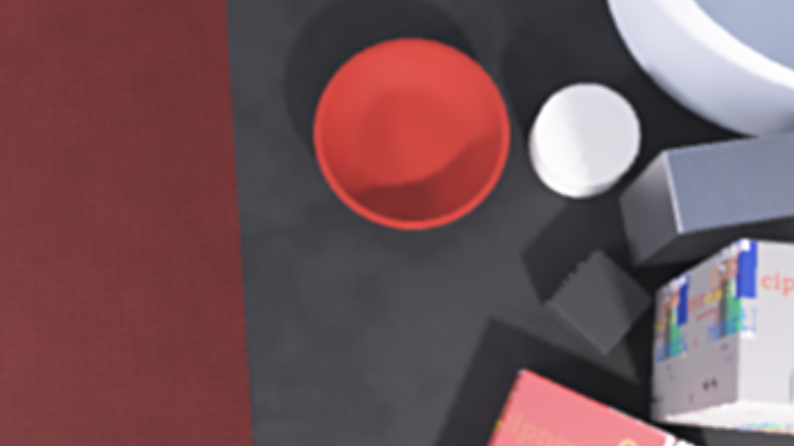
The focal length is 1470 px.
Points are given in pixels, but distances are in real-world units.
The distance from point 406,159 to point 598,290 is 11.0cm.
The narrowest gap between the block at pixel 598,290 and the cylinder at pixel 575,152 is 2.8cm.
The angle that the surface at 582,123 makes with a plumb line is 90 deg.
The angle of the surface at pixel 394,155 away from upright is 90 deg.
